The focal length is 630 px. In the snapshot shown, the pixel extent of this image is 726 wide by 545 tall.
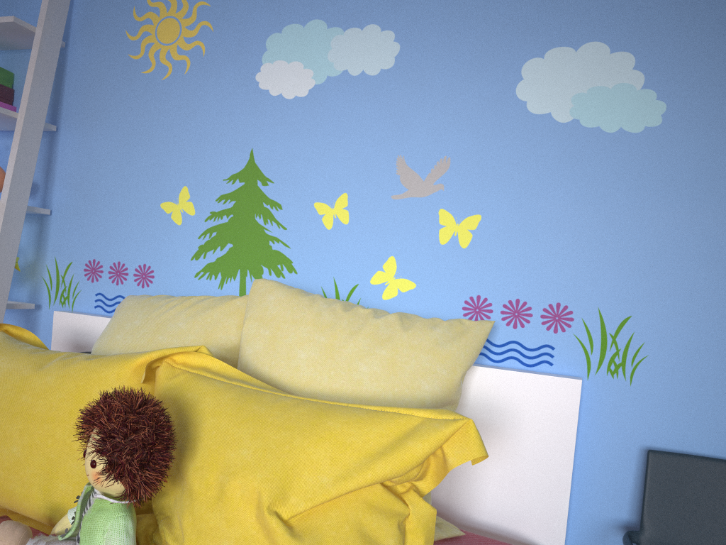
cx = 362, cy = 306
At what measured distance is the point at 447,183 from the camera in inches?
63.5

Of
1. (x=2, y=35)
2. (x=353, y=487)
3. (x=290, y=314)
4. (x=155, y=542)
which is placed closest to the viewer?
(x=353, y=487)

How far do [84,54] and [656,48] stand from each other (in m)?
1.67

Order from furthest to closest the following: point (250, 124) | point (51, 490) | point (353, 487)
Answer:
point (250, 124), point (51, 490), point (353, 487)

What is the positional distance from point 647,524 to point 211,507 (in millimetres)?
948

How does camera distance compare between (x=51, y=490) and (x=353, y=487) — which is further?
(x=51, y=490)

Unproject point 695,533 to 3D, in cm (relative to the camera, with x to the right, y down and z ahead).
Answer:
(71, 49, 135)

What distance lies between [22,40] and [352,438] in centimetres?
179

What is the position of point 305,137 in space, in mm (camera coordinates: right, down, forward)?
(-161, -471, 1744)

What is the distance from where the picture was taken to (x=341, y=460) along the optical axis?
100cm

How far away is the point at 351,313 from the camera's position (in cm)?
142

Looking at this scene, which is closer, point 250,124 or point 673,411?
point 673,411

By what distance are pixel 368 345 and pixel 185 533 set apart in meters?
0.54

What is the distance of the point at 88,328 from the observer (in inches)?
74.4

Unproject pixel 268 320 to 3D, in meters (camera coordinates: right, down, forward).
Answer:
(-0.22, 0.03, 1.43)

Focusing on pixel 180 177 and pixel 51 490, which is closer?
pixel 51 490

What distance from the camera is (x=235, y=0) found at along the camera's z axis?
1.82 meters

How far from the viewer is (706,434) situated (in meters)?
1.42

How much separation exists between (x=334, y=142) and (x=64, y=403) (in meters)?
0.96

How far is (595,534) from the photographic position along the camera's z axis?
1498 millimetres

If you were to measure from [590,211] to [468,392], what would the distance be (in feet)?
1.71

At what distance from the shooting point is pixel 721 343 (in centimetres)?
141

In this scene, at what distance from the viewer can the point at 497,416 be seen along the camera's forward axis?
1489 millimetres
